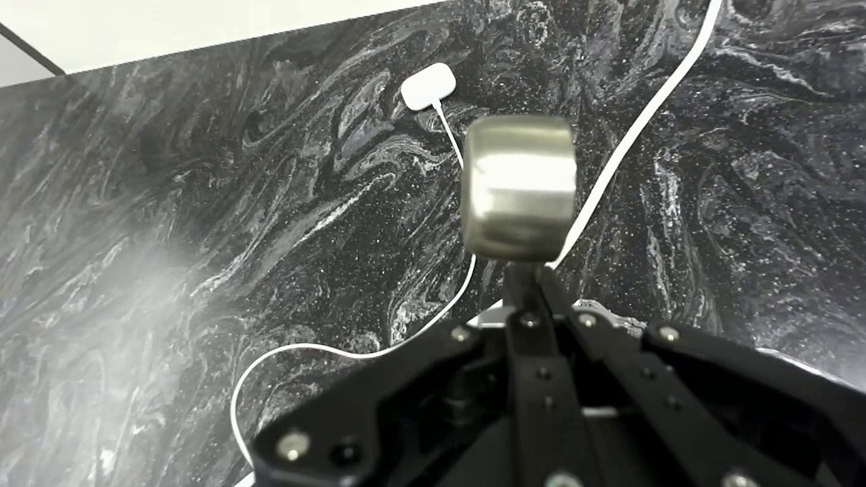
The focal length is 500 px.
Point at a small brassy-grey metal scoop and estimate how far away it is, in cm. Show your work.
Pixel: (519, 189)
Edges: (515, 260), (522, 115)
Span in pixels = sqrt((522 - 515)^2 + (260 - 115)^2) = 145 px
Actual span ≈ 4.1 cm
Distance from the camera = focal length * actual span / span in pixels = 500 * 4.1 / 145 = 14.1 cm
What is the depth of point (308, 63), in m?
0.666
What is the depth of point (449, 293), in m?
0.431
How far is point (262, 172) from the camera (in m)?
0.595
